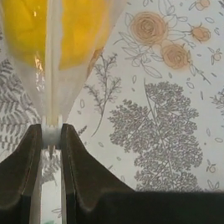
Kindly provide the distance between the spot at (140,151) and the lemon located at (31,4). (in m)
0.211 metres
What's nearer the camera in this picture, the spot at (135,92) or the lemon located at (31,4)?
the lemon located at (31,4)
From this vantage point, how far off is the spot at (123,100), in m?
0.334 metres
What's the camera depth reading for the spot at (119,140), in m?
0.324 metres
Could you estimate how far the spot at (115,202) is from the camera, in m?
0.034 metres
What's the distance from my viewpoint to the spot at (7,128), in m?
0.308 metres
